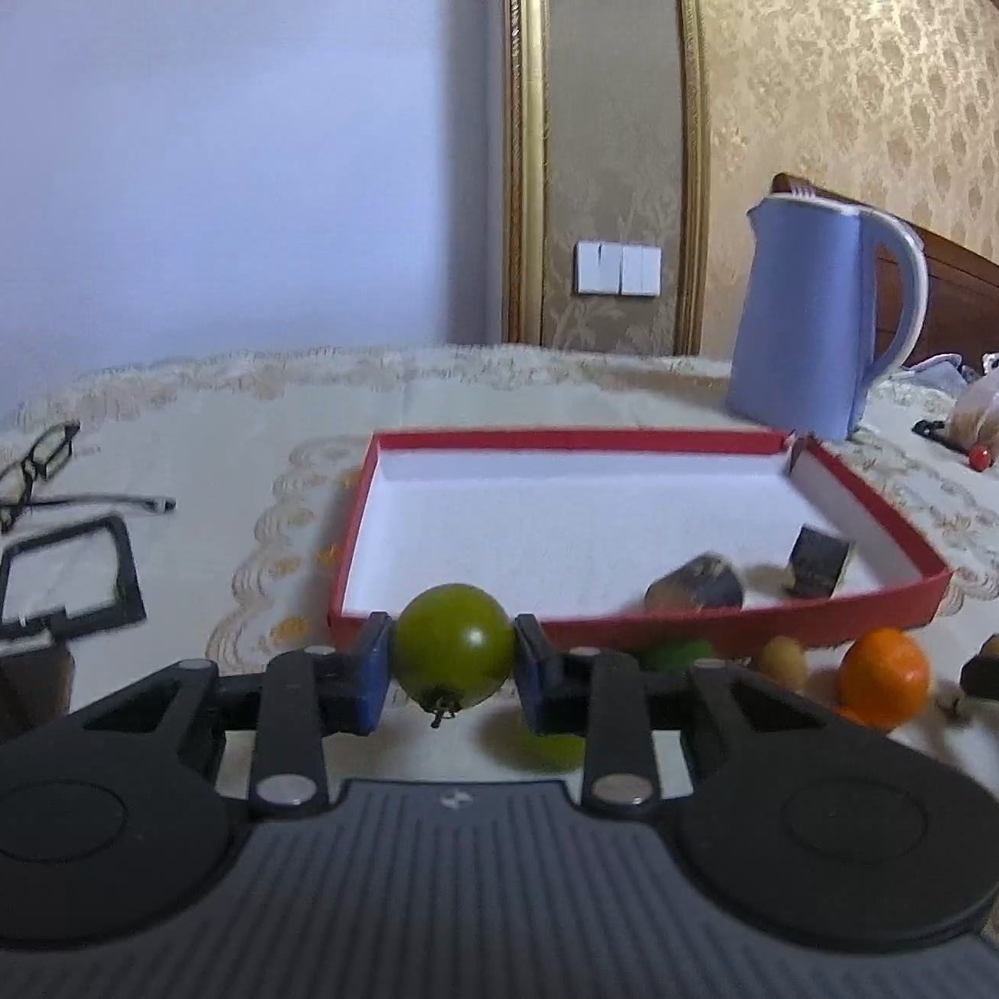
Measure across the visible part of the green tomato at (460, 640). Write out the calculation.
Physical size ≈ 3.1 cm
Endpoints: (402, 688), (502, 607)
Apparent size = √((502 - 402)² + (688 - 607)²) = 129 px
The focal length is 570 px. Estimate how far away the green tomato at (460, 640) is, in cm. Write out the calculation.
Depth = focal length · physical size / apparent size = 570 · 3.1 / 129 = 13.7 cm
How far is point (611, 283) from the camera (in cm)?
95.3
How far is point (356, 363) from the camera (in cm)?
66.2
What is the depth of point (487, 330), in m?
1.03
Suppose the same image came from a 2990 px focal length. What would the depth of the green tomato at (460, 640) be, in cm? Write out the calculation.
Depth = focal length · physical size / apparent size = 2990 · 3.1 / 129 = 71.9 cm
